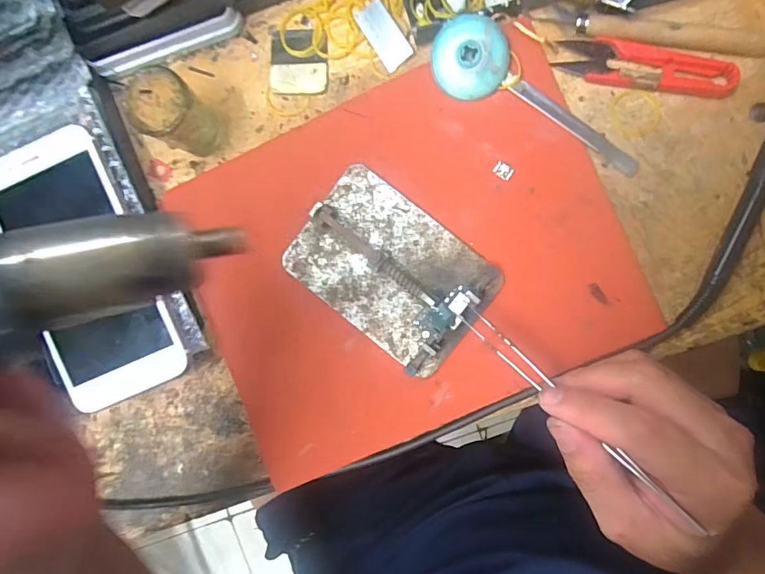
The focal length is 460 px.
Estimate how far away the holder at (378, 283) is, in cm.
27.7
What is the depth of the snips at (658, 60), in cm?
26.8
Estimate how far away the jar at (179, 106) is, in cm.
27.2
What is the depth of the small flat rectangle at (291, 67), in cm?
28.7
